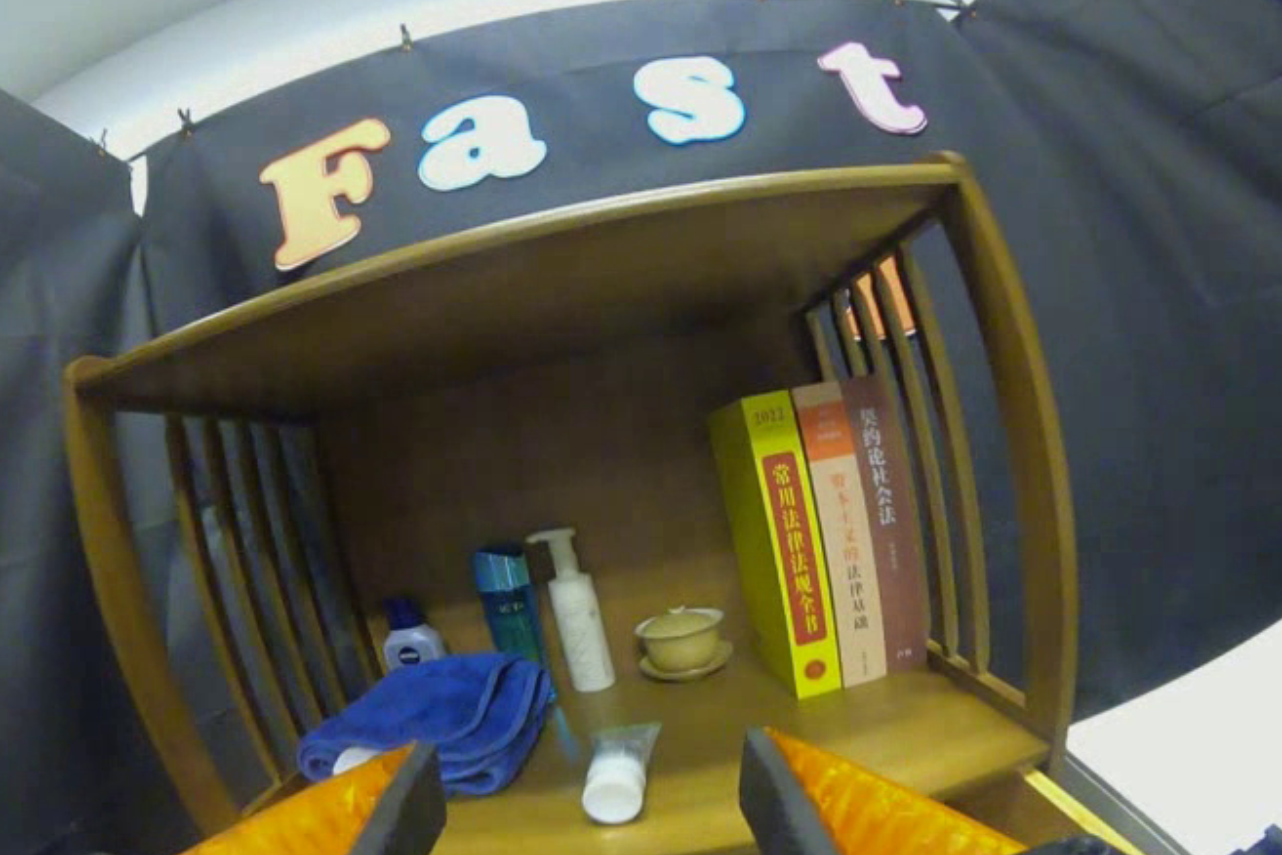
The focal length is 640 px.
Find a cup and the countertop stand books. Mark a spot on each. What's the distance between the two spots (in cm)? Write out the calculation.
Cup: at (681, 637), depth: about 56.0 cm
Countertop stand books: at (820, 533), depth: about 46.1 cm
Gap across the image: about 14.5 cm
Depth gap = 56.0 - 46.1 = 9.9 cm
Straight-line distance = sqrt(gap across the image^2 + depth gap^2) = sqrt(14.5^2 + 9.9^2) = 17.6 cm
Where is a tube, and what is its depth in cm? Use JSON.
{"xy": [617, 775], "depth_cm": 36.1}
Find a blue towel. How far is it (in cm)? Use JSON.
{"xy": [434, 713], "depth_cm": 44.9}
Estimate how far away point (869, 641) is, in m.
0.465
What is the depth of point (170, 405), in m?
0.418
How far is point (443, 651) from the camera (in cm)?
63.4
